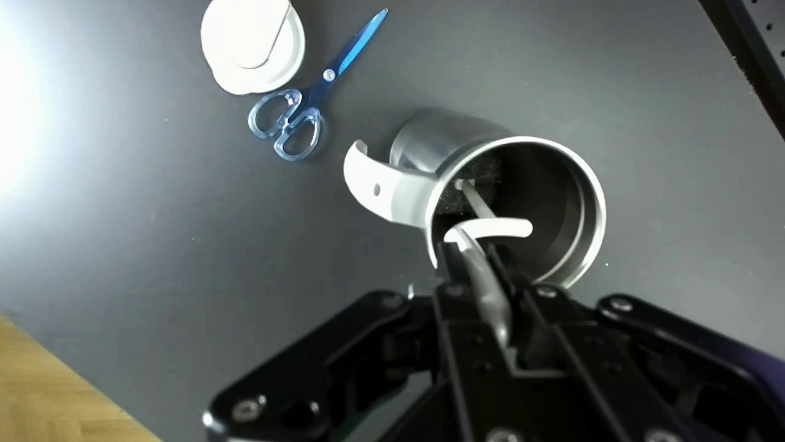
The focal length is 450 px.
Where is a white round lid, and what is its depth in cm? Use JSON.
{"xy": [252, 28], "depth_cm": 38.3}
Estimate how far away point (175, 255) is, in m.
0.445
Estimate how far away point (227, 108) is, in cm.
41.5
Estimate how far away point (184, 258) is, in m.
0.446
